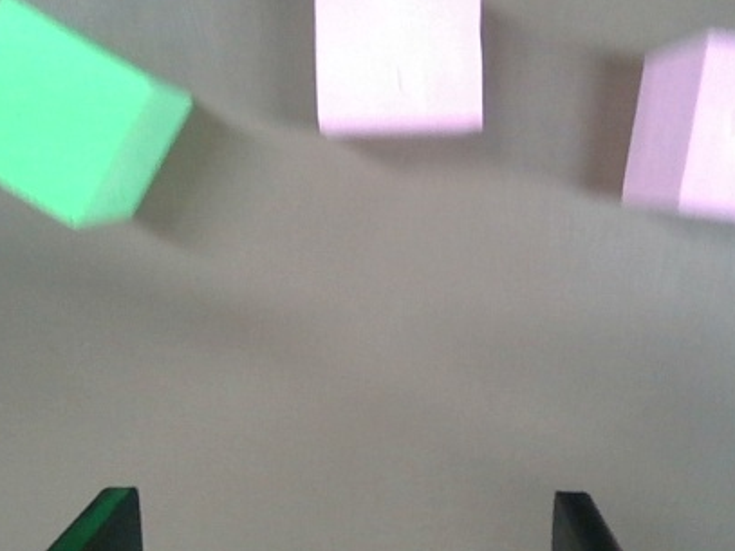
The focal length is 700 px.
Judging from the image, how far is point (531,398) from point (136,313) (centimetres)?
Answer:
18.9 centimetres
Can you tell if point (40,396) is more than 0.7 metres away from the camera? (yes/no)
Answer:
No.
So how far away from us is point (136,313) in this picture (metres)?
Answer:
It's 0.325 metres away.
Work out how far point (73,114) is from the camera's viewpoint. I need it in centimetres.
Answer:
25.1 centimetres, roughly.
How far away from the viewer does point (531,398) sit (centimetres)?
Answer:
It's roughly 33.0 centimetres from the lens.
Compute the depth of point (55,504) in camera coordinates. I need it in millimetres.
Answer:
Approximately 340 millimetres.
